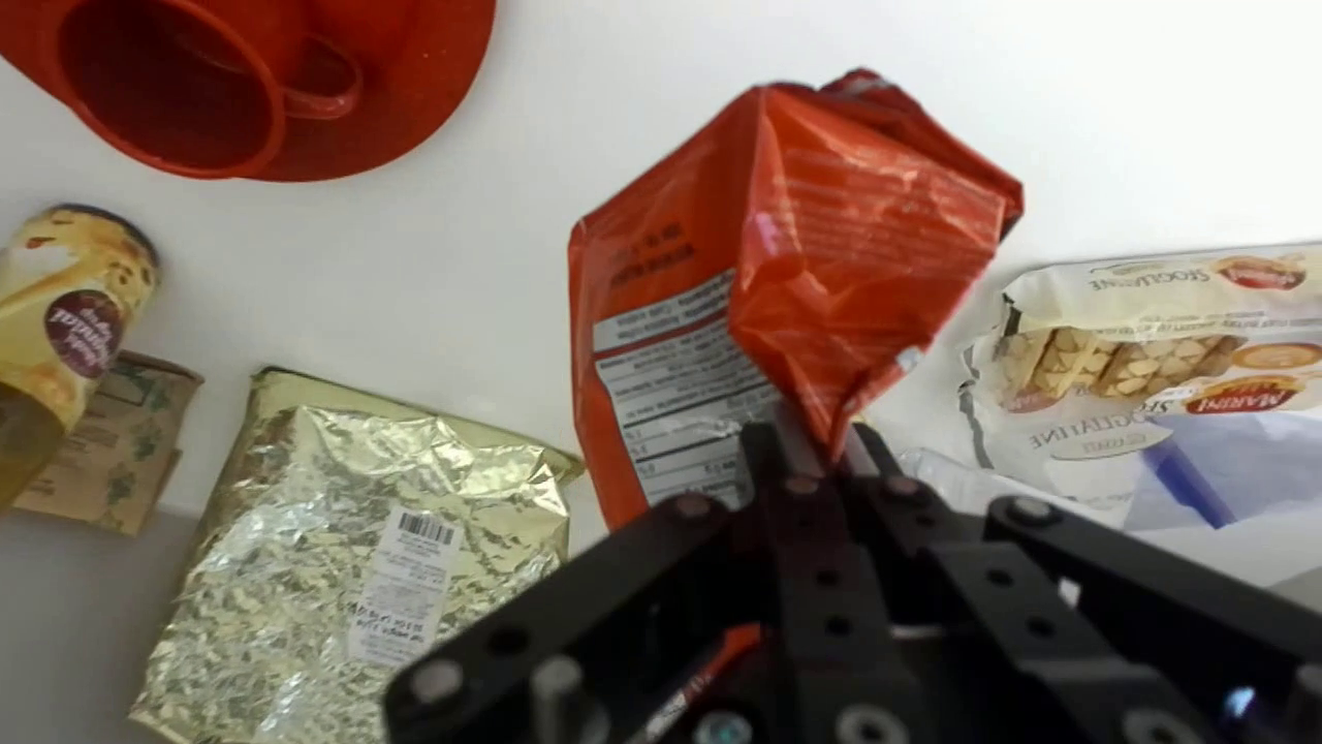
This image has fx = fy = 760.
The packet at pixel (778, 261) — real length? No need to be exact.
Answer: 10 cm
